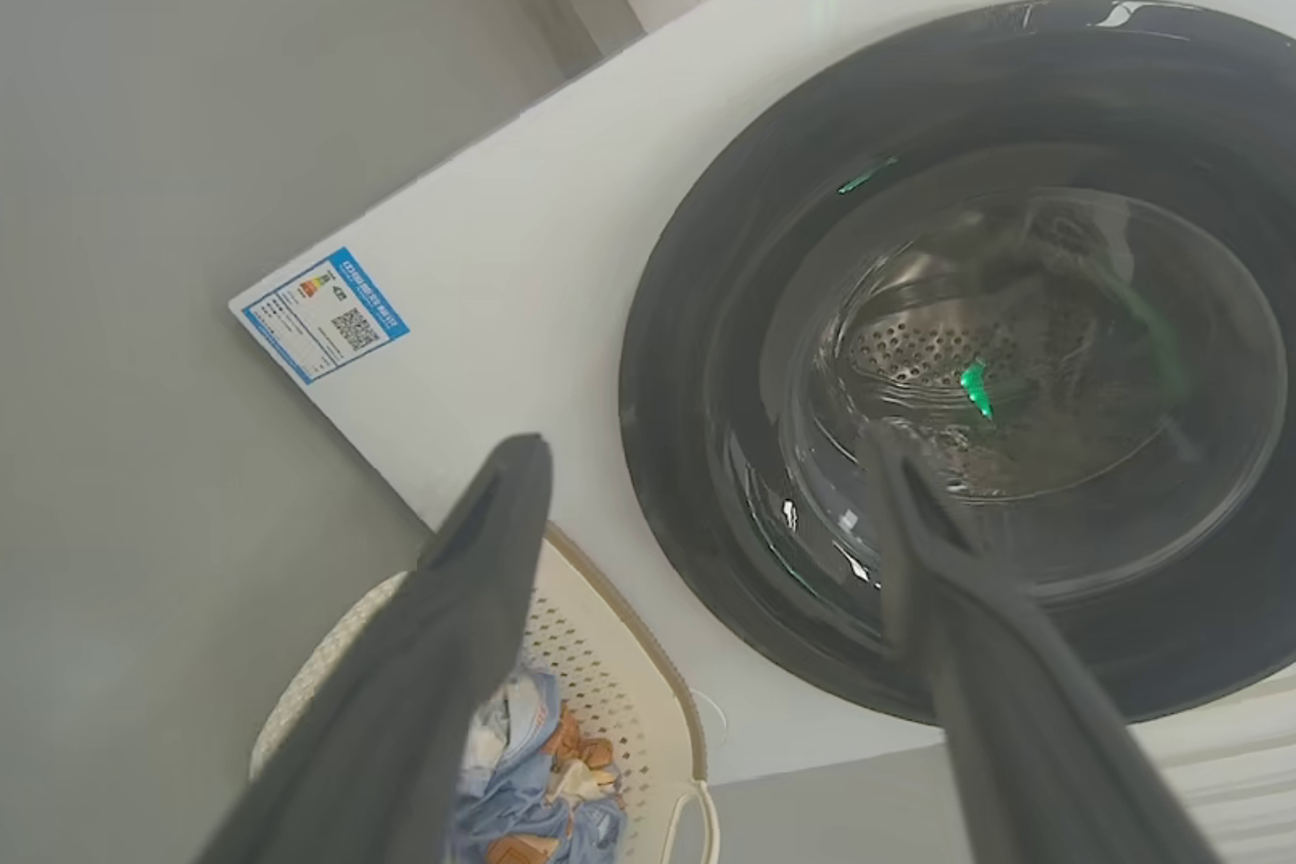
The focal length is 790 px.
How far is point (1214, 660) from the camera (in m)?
0.521
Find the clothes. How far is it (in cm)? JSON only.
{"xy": [533, 810], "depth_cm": 54.6}
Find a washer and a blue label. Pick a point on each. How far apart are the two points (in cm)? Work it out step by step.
Washer: pixel (599, 166), depth ≈ 45.2 cm
Blue label: pixel (319, 312), depth ≈ 53.1 cm
Offset across the image ≈ 21.8 cm
Depth offset = 53.1 - 45.2 = 7.9 cm
Straight-line distance = √(offset across the image² + depth offset²) = √(21.8² + 7.9²) = 23.2 cm
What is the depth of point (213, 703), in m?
0.461
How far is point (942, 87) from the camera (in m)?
0.383
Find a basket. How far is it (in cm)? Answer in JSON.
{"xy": [648, 699], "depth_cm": 65.4}
